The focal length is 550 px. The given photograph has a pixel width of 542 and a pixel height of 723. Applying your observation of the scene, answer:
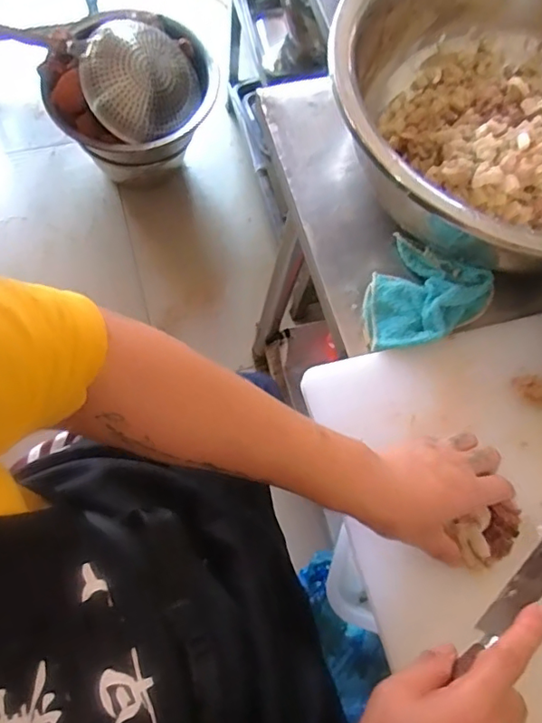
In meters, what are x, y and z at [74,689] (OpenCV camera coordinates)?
(-0.097, 0.162, 0.251)

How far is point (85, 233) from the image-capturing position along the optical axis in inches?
62.07

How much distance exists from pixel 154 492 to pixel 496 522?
319 millimetres

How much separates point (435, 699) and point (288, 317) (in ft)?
3.76

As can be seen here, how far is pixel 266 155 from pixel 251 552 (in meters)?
1.18

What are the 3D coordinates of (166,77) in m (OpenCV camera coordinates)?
(-0.252, -0.650, 1.342)

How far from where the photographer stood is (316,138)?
27.77 inches

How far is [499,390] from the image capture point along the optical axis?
1.910ft

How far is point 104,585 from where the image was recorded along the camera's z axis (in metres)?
0.29

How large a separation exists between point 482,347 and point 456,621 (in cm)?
27.8

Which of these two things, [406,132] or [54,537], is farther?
[406,132]

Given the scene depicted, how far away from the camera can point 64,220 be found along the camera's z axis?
5.124 ft

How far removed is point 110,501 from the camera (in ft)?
1.65

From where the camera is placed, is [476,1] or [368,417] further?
[476,1]

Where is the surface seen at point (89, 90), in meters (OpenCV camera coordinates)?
(-0.428, -0.613, 1.309)

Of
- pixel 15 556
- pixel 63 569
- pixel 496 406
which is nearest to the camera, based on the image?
pixel 15 556

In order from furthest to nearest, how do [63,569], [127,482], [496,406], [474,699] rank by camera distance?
1. [496,406]
2. [127,482]
3. [474,699]
4. [63,569]

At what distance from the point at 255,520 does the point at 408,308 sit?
11.02 inches

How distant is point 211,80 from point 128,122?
0.775ft

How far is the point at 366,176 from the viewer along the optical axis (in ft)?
2.22

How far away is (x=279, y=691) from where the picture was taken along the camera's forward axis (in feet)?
1.61

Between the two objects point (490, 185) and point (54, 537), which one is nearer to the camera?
point (54, 537)

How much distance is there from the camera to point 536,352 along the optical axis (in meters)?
0.59
